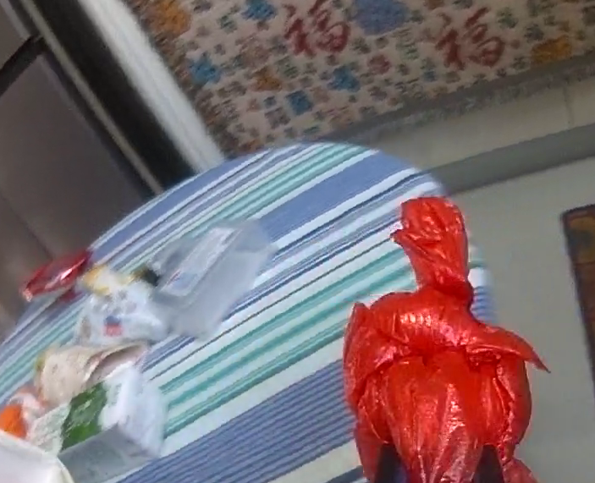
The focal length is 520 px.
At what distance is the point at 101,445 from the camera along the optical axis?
285mm

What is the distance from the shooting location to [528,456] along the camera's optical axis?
1.983 ft

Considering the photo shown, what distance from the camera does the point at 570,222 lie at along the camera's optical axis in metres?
0.87

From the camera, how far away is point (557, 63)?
0.83 meters

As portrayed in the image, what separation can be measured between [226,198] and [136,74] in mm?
573

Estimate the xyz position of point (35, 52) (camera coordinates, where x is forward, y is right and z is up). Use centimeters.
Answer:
(96.6, -57.8, 41.1)

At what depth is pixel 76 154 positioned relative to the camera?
110.7 cm

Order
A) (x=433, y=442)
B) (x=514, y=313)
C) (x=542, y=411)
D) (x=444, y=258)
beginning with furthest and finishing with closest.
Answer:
(x=514, y=313)
(x=542, y=411)
(x=444, y=258)
(x=433, y=442)

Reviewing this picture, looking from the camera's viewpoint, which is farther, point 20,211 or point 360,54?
point 20,211

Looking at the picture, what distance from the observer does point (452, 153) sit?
103.1cm

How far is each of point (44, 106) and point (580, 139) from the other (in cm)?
113.6

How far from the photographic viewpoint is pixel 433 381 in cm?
11.4

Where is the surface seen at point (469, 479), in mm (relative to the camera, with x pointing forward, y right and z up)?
(100, 36, -51)

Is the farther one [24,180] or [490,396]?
[24,180]

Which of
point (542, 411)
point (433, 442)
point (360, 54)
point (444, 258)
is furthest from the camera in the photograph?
point (360, 54)

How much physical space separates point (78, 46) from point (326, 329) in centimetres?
90.1

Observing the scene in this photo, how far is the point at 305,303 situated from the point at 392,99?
720mm

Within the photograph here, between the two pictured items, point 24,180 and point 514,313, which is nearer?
point 514,313

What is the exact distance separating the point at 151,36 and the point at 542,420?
0.97 metres

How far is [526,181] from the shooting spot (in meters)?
1.03

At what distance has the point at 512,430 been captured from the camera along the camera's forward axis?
4.26 inches

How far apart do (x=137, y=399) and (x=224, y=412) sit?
5.5 cm

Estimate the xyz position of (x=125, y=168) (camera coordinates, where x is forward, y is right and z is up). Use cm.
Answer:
(111.1, -38.5, 16.7)
